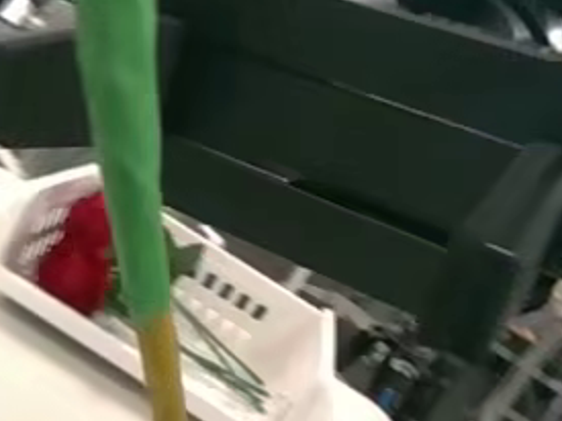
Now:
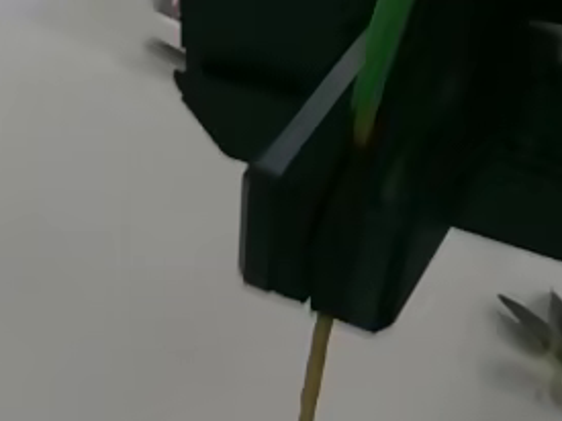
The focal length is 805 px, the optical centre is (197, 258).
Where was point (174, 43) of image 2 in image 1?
[21, 301]
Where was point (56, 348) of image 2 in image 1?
out of view
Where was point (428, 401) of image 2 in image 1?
out of view
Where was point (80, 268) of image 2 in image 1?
out of view
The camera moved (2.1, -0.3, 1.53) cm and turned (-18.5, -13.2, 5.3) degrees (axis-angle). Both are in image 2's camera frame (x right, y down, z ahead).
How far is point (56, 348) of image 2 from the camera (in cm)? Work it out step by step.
In image 1: out of view, so can't triangulate
Depth ≈ 47.3 cm
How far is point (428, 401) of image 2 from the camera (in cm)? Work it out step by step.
In image 1: out of view, so can't triangulate
Depth ≈ 55.0 cm
